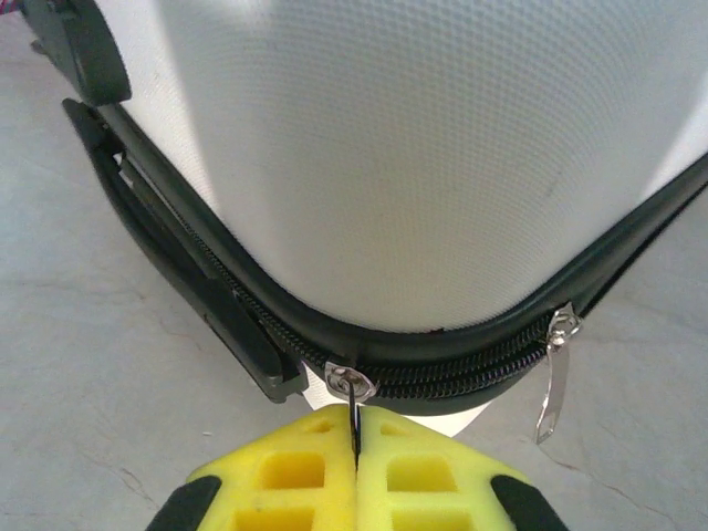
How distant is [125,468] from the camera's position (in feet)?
0.65

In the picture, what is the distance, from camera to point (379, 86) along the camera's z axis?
60mm

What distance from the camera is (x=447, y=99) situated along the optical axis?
61 mm

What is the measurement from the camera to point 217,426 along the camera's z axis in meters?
0.21

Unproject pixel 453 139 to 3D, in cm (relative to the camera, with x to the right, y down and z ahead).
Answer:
(1.6, -1.9, 6.5)

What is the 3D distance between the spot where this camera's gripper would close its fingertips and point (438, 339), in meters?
0.03

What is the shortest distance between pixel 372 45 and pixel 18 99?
444mm

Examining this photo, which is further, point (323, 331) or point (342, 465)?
point (323, 331)

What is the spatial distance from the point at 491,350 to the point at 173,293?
20.9 centimetres

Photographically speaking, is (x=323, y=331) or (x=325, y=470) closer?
(x=325, y=470)

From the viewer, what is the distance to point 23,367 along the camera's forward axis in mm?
225

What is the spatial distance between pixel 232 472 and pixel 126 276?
0.765 ft

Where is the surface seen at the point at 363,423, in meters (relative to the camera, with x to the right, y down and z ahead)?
(0.003, 0.029, 0.082)

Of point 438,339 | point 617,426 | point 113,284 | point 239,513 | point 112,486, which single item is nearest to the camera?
point 239,513

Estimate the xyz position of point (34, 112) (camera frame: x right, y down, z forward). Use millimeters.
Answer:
(-264, -130, 361)

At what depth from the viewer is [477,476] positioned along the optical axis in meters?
0.06

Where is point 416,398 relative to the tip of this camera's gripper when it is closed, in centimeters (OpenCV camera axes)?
(1.4, -0.5, 0.8)

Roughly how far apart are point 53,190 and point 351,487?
33.3 centimetres

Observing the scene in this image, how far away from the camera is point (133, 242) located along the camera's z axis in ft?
0.92

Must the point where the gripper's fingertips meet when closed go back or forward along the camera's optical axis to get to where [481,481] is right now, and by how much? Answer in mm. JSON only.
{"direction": "back", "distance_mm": 31}

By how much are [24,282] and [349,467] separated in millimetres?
273

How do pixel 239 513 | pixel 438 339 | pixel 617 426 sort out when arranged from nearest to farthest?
1. pixel 239 513
2. pixel 438 339
3. pixel 617 426

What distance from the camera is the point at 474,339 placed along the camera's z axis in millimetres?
98

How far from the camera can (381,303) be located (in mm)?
92

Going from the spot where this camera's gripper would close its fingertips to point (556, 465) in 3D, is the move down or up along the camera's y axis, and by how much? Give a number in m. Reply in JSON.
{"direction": "down", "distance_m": 0.061}

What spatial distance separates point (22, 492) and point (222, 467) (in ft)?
0.62

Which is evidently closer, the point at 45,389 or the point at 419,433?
the point at 419,433
